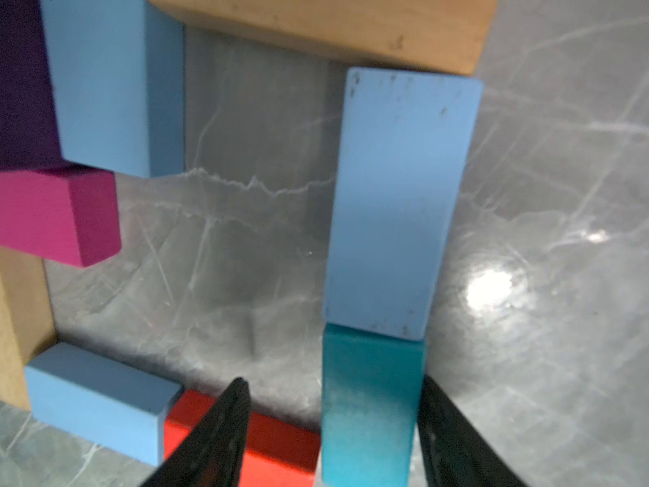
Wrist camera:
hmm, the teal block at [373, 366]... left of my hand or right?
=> right
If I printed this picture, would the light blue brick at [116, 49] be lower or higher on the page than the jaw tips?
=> higher
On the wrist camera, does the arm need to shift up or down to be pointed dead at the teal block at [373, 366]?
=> up
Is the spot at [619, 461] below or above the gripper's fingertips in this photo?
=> below
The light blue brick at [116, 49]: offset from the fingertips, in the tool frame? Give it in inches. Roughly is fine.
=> left by 2 inches; up by 4 inches; forward by 1 inch
